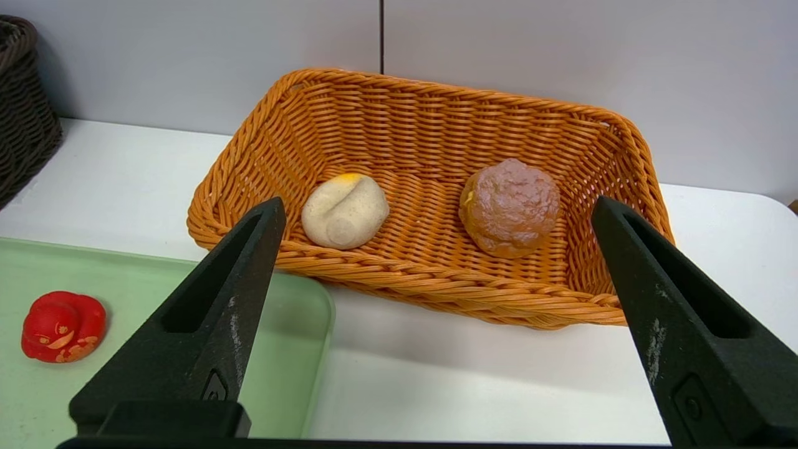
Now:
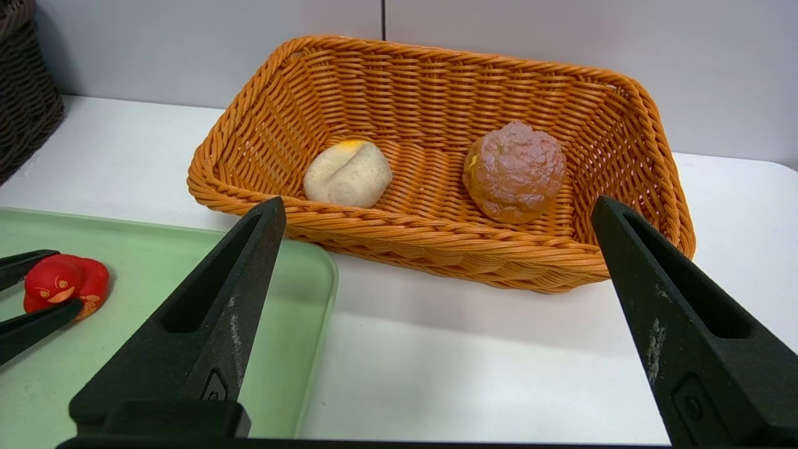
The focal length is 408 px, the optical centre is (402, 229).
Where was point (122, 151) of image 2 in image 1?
[120, 177]
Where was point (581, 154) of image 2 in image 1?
[575, 189]
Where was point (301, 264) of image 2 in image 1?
[298, 298]
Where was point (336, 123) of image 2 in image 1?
[334, 153]
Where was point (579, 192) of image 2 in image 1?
[572, 226]
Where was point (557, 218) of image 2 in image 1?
[551, 253]
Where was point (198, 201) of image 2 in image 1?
[198, 243]
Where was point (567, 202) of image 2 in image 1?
[561, 236]
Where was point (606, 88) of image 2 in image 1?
[599, 125]
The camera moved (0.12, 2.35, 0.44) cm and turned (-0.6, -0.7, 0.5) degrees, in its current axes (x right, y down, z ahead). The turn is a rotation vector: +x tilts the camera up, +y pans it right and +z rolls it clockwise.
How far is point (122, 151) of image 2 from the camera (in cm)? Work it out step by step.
In image 1: (120, 177)
Lens distortion: small
Corrected for the turn = (120, 177) rotated by (0.6, 0.7, -0.5) degrees = (126, 176)
Shift in y = 176 - 151 = 25 px
Pixels from centre = 176 - 229 = -53 px
Depth = (focal length × move down - pixels from centre × move ahead) / shift = (408 × 2.35 - (-53) × 0.44) / 25 = (958.8 - (-23.32)) / 25 = 982.12 / 25 = 39.3 cm
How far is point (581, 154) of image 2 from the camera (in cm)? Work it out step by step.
In image 1: (575, 189)
Lens distortion: small
Corrected for the turn = (575, 189) rotated by (0.6, 0.7, -0.5) degrees = (581, 183)
Shift in y = 183 - 154 = 29 px
Pixels from centre = 183 - 229 = -46 px
Depth = (focal length × move down - pixels from centre × move ahead) / shift = (408 × 2.35 - (-46) × 0.44) / 29 = (958.8 - (-20.24)) / 29 = 979.04 / 29 = 33.8 cm
